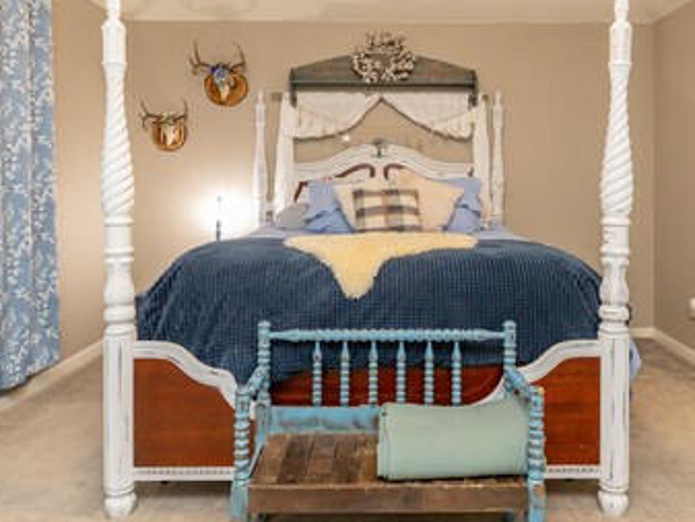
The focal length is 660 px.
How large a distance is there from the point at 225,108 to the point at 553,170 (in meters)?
2.50

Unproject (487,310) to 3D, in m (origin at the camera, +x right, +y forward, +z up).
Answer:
(0.53, 2.47, -0.18)

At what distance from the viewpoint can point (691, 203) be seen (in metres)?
4.23

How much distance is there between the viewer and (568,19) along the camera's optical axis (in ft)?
15.4

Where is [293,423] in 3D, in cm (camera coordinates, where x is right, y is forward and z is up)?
(-18, 242, -56)

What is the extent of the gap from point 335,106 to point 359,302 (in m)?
2.64

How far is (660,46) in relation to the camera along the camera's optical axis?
4599 millimetres

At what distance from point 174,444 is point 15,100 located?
206 cm

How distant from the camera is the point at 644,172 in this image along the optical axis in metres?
4.83

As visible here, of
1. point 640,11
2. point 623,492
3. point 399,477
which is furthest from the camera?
point 640,11

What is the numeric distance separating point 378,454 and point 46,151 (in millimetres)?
2722

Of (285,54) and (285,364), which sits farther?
(285,54)

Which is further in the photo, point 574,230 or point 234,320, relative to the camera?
point 574,230

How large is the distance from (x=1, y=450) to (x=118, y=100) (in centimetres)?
173

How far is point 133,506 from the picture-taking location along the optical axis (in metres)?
2.56

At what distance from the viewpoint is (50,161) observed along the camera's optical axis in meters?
3.78

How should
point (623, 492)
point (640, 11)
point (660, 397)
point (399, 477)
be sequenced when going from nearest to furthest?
point (399, 477) → point (623, 492) → point (660, 397) → point (640, 11)

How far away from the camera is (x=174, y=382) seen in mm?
2496

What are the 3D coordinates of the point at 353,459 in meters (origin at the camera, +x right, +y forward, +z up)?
(0.03, 2.17, -0.61)

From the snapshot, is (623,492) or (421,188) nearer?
(623,492)

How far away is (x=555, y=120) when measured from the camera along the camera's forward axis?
481 cm

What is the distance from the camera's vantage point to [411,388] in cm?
254

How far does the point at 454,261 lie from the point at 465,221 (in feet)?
5.36
